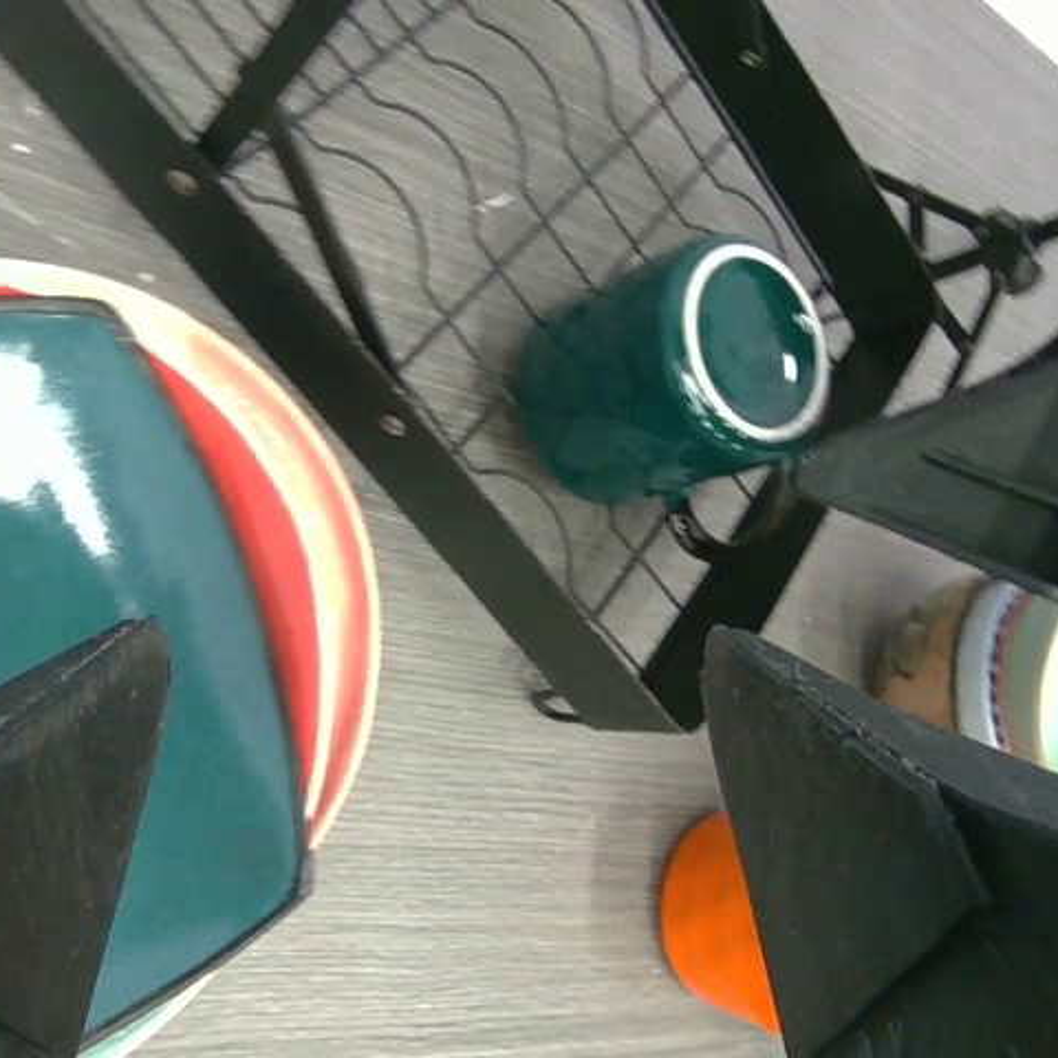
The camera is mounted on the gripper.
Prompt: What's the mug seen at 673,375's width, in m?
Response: Approximately 0.079 m.

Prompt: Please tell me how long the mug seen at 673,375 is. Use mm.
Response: Approximately 117 mm.

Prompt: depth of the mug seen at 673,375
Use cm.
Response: It's roughly 31.6 cm from the lens.

